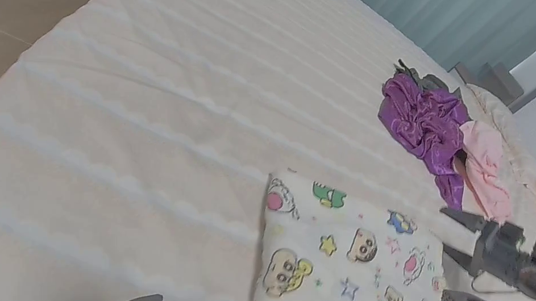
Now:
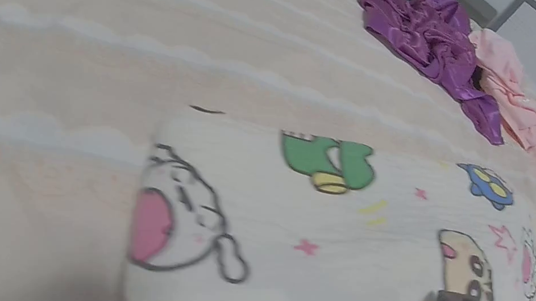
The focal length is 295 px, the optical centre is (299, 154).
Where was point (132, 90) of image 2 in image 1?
[261, 154]
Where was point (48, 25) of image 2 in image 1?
[226, 115]
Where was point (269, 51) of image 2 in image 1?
[314, 137]
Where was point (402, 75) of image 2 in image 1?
[391, 154]
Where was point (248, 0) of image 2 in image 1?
[309, 101]
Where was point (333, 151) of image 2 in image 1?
[329, 192]
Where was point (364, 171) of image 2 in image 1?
[338, 201]
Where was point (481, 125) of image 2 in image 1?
[446, 193]
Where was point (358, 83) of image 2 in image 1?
[358, 158]
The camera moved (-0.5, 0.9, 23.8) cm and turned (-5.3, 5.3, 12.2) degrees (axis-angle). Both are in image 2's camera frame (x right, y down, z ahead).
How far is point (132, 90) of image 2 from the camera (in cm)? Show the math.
Match in image 1: (261, 154)
Lens distortion: too large to triangulate
Depth by eye: about 12.7 cm
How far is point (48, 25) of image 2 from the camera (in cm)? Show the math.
Match in image 1: (226, 115)
Lens distortion: too large to triangulate
Depth by eye: about 12.0 cm
